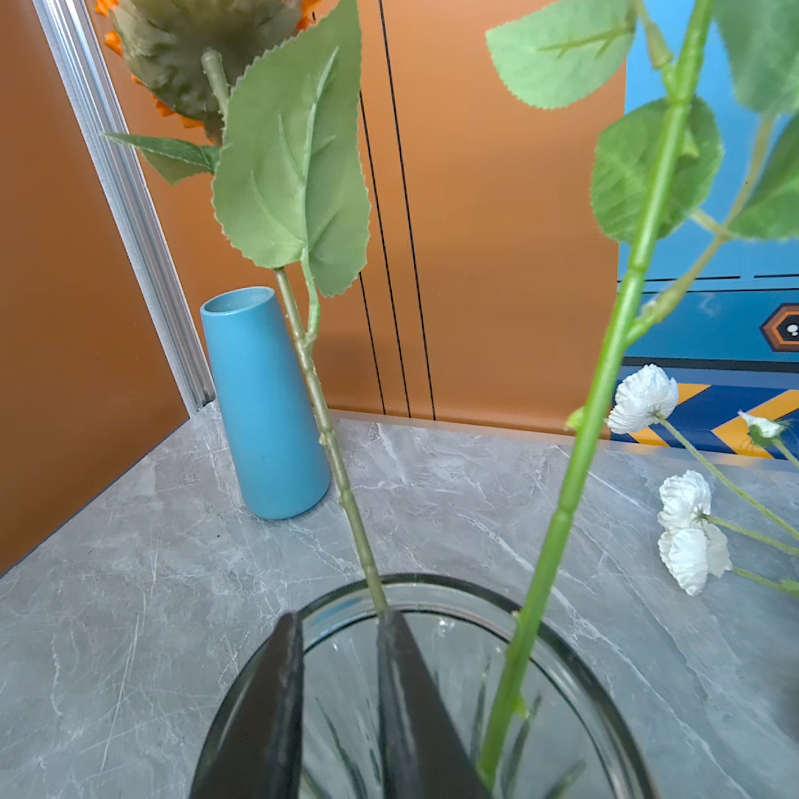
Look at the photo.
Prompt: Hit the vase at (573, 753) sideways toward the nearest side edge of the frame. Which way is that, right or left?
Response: right

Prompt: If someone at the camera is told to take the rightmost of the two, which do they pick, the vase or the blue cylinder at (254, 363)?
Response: the vase

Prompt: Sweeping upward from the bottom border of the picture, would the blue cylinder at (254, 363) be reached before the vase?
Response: no

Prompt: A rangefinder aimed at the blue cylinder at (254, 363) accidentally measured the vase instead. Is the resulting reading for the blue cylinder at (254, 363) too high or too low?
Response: too low

